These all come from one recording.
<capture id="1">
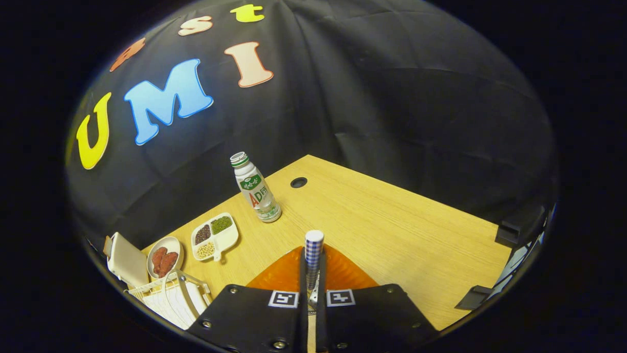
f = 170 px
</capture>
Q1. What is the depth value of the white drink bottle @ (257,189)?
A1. 33.2cm

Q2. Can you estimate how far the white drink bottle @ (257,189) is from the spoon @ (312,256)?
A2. 25.5cm

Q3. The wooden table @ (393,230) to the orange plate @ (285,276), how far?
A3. 26.3cm

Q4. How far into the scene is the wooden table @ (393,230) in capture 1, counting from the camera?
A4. 28.3cm

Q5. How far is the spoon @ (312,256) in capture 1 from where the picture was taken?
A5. 10.7cm

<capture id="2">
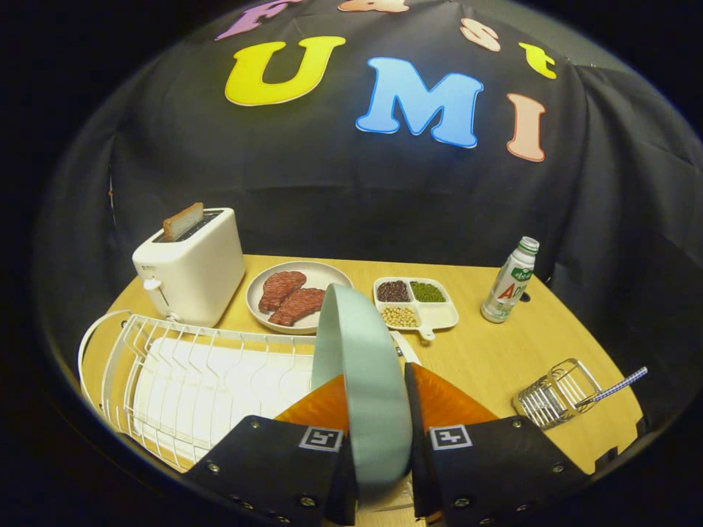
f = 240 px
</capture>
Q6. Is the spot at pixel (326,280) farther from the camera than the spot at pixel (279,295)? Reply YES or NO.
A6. YES

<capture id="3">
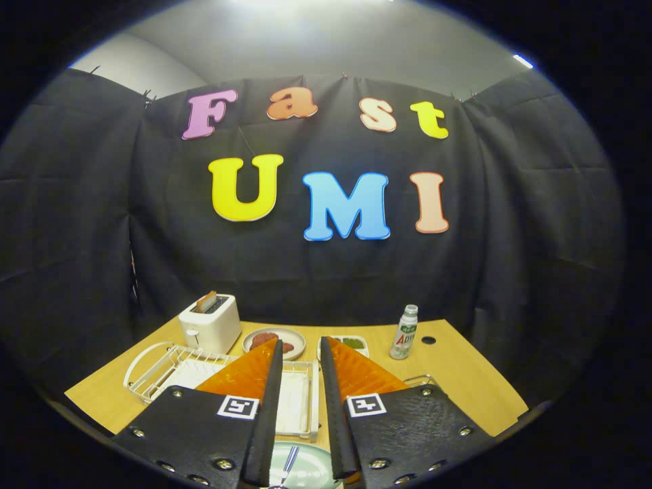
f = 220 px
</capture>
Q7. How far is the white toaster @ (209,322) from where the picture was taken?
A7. 48.8cm

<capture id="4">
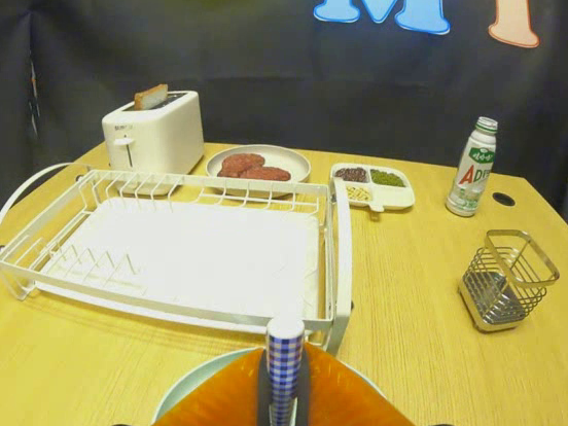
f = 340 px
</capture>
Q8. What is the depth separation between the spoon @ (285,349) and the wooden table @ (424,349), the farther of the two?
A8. 19.3cm

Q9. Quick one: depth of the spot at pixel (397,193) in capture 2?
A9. 63.0cm

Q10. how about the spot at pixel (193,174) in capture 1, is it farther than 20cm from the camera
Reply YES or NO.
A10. YES

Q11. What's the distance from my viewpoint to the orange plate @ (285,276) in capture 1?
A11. 8.8cm

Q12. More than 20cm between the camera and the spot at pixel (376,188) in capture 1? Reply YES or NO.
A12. YES

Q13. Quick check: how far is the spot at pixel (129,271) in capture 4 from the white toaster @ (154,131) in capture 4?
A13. 25.5cm

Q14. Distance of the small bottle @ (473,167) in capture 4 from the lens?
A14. 49.7cm

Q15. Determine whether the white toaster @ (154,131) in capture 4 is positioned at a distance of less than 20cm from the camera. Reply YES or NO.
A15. NO

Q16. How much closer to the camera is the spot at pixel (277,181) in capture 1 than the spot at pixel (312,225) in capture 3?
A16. 33.4cm

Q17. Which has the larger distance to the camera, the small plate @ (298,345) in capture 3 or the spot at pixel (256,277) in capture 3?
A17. The spot at pixel (256,277) in capture 3

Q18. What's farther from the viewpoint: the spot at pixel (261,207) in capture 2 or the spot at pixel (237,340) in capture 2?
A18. The spot at pixel (261,207) in capture 2

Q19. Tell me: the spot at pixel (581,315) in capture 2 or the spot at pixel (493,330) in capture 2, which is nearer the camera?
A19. The spot at pixel (493,330) in capture 2

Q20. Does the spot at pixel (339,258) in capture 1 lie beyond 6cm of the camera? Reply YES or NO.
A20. YES

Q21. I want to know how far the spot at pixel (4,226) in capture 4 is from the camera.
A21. 46.5cm

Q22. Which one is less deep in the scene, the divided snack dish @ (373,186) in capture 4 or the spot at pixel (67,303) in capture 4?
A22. The spot at pixel (67,303) in capture 4

